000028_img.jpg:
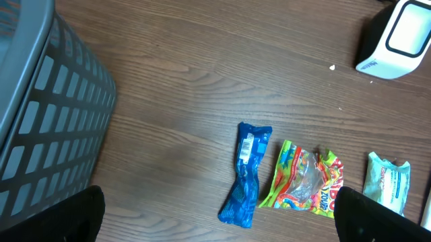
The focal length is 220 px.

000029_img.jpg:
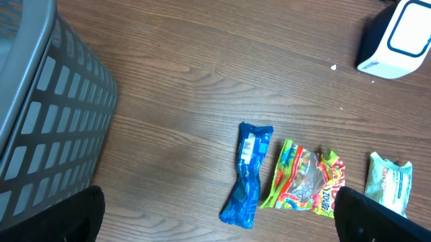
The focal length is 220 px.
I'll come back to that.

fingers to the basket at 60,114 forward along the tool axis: 5 inches
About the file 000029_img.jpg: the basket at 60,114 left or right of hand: Left
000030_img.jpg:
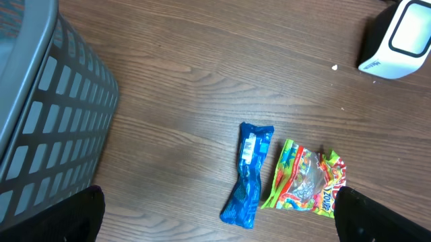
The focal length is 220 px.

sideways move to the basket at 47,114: Left: 6 inches
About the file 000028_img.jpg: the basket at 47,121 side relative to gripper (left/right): Left
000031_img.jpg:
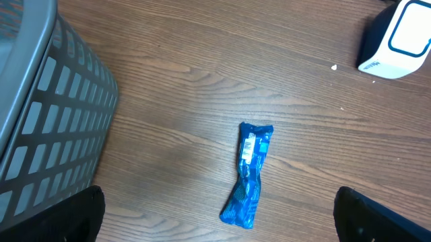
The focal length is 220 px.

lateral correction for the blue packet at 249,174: Right: 2 inches
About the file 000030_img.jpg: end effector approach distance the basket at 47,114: 4 inches
